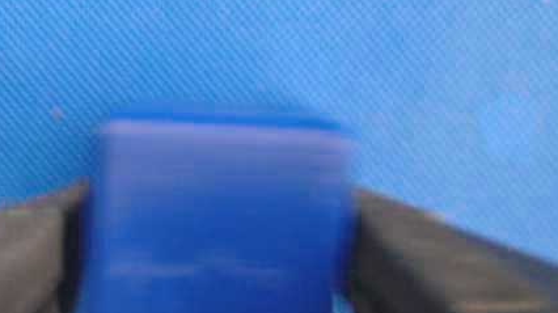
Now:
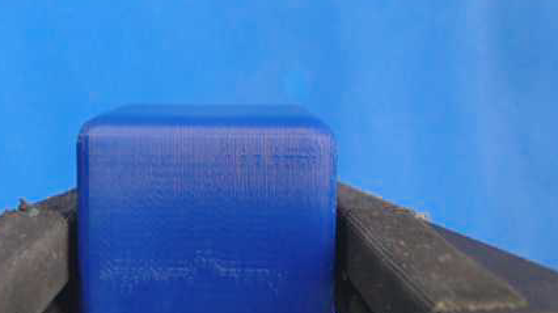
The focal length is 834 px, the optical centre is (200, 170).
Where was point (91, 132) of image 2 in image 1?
moved
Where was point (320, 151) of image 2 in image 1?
moved
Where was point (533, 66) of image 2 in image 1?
out of view
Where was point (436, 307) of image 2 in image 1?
on the gripper
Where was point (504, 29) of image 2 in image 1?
out of view
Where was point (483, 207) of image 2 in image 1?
out of view
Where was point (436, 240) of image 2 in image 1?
on the gripper
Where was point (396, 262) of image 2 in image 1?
on the gripper
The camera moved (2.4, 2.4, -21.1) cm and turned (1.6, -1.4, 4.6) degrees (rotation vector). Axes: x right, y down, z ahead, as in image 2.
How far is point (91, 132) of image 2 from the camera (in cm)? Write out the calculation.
In image 1: it moved, so can't triangulate
Estimated depth: about 13.4 cm
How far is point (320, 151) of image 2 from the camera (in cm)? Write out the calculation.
In image 1: it moved, so can't triangulate
Estimated depth: about 13.3 cm
